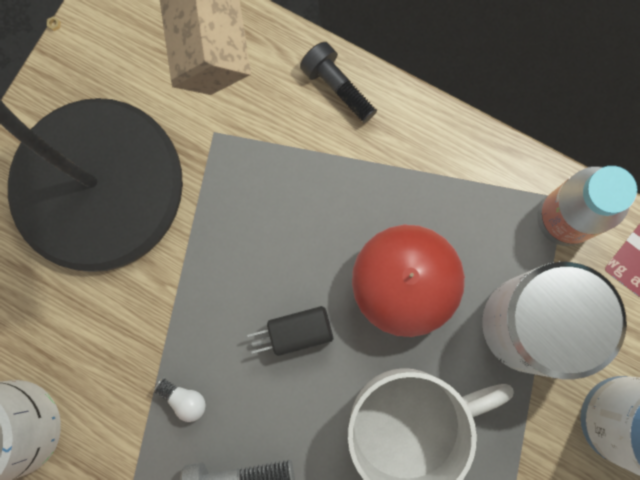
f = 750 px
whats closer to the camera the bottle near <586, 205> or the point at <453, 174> The bottle near <586, 205>.
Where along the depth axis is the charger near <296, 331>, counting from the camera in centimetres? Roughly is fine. 56 cm.
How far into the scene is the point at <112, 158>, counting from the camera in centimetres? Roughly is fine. 60 cm.
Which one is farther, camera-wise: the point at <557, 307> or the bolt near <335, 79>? The bolt near <335, 79>.
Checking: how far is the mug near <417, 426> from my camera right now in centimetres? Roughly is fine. 57 cm.
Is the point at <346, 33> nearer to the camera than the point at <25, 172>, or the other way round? The point at <25, 172>.
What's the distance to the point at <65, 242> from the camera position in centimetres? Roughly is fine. 59 cm.
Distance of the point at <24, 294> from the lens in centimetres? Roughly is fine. 61 cm.
